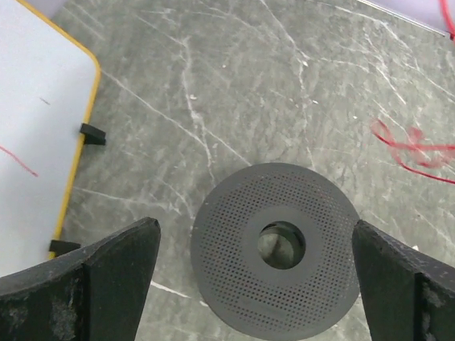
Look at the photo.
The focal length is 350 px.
1. Could you check if the black perforated plastic spool is to the left or right of the whiteboard @ <14, 74> in this image?
Right
2. In the image, is the whiteboard @ <14, 74> up or down from the black perforated plastic spool?
Up
